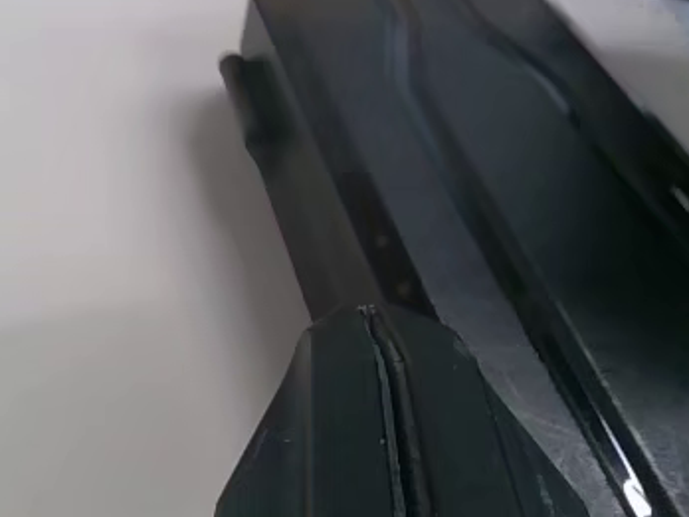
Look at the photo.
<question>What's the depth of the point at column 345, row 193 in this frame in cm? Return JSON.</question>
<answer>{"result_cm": 13.3}</answer>
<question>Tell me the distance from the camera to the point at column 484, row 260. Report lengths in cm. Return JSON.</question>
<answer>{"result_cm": 12.5}</answer>
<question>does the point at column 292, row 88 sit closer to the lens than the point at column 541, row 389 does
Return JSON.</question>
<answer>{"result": false}</answer>
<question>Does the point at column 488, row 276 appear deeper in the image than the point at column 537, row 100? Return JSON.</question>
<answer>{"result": false}</answer>
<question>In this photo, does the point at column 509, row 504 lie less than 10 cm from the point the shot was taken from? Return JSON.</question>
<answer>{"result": true}</answer>
